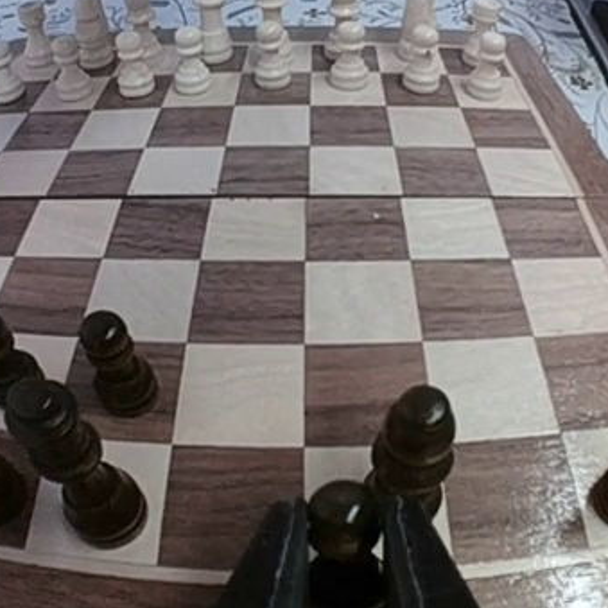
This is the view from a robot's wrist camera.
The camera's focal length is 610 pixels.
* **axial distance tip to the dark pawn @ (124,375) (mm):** 38
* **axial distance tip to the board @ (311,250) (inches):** 3.7
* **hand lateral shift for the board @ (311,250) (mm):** 11 to the left
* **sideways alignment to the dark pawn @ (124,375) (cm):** 5.0 to the left
